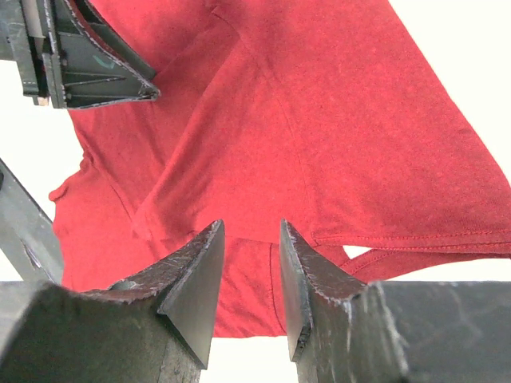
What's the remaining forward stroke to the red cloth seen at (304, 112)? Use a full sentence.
The fingertips would come level with the red cloth after a forward move of 5 inches.
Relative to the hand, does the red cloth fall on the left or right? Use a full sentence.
To line up with the red cloth, the gripper must shift right.
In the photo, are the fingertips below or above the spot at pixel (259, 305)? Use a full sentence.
In the photo, the fingertips are above the spot at pixel (259, 305).
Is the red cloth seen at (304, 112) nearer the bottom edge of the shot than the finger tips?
No.
